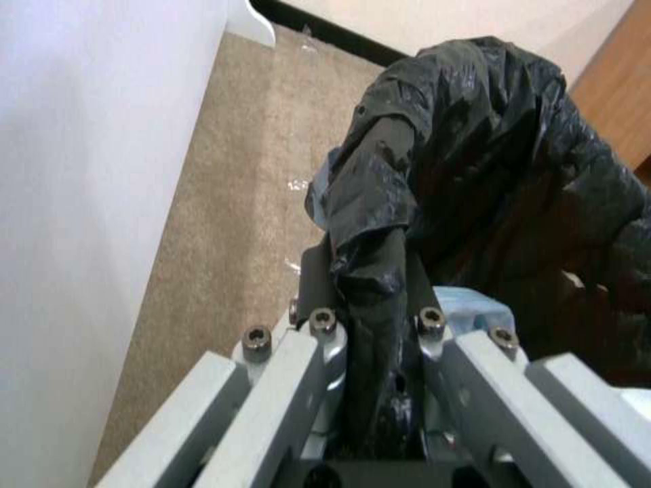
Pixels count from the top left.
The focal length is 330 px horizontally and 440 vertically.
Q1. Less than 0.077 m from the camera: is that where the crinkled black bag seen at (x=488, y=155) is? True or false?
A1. false

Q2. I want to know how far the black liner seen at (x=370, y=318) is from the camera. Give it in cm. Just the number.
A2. 9.6

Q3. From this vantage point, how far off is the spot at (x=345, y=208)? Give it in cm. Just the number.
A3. 10.8

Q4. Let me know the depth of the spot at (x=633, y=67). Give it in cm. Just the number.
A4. 91.8

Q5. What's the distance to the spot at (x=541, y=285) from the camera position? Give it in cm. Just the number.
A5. 20.3

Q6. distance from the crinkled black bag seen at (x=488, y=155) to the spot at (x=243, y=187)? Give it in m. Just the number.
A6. 0.508

